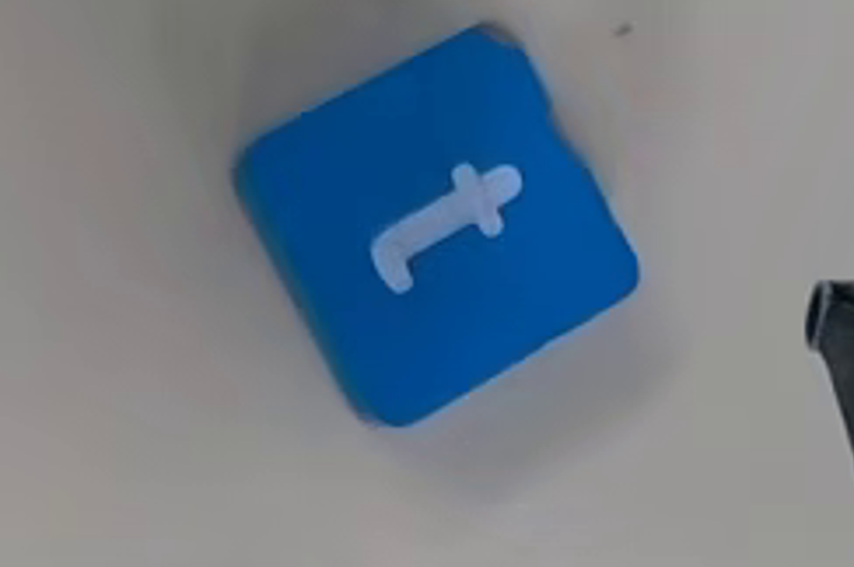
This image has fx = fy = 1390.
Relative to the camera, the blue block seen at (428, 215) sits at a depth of 14.5cm.
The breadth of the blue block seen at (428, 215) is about 3.4cm.
